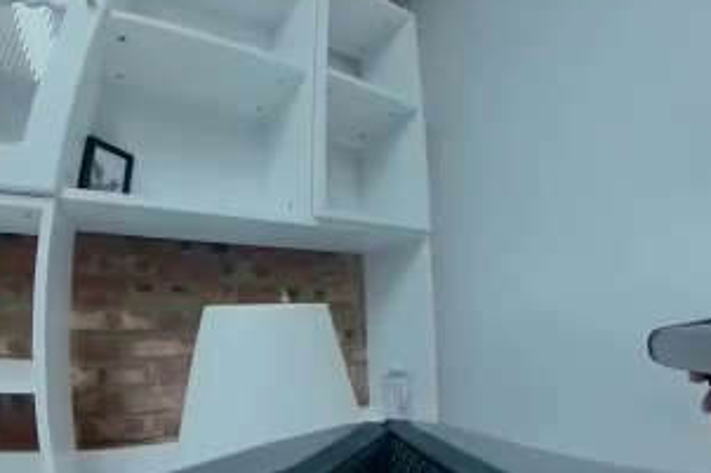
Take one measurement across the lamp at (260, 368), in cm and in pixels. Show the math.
Real size ≈ 16.8 cm
Opposite edges: (186, 389), (339, 348)
Size in the image = √((339 − 186)² + (389 − 348)²) = 158 px
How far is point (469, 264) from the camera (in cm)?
106.7
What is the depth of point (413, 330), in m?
0.79
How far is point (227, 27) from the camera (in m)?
0.81
